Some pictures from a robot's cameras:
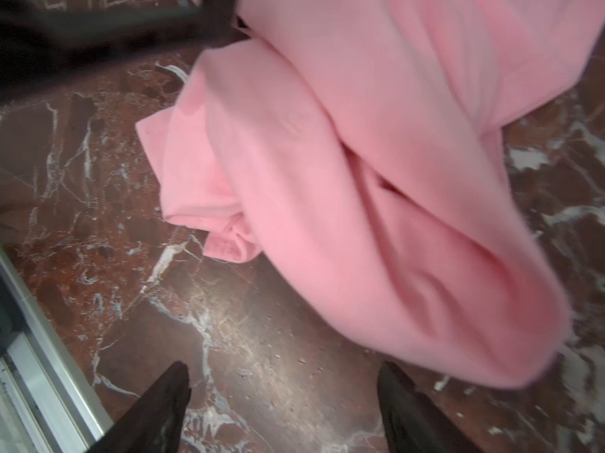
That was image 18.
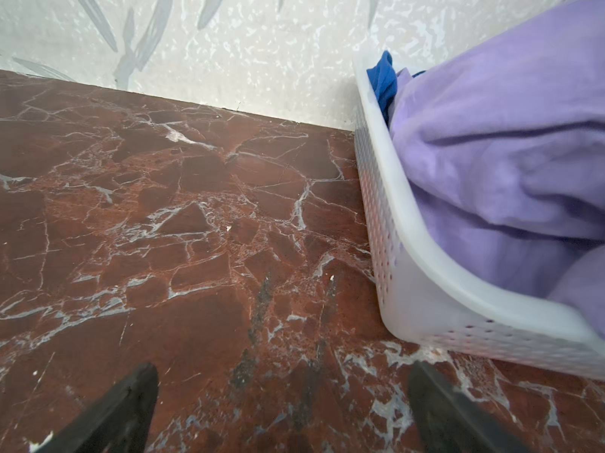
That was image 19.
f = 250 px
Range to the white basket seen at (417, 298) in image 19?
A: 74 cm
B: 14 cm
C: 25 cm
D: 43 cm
B
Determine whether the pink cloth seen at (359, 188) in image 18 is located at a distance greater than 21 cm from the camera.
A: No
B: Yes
A
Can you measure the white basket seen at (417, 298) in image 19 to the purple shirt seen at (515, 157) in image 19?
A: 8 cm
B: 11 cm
A
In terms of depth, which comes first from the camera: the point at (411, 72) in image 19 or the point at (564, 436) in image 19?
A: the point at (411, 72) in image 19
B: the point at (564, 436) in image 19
B
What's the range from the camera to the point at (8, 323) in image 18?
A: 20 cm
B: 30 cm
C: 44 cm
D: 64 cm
A
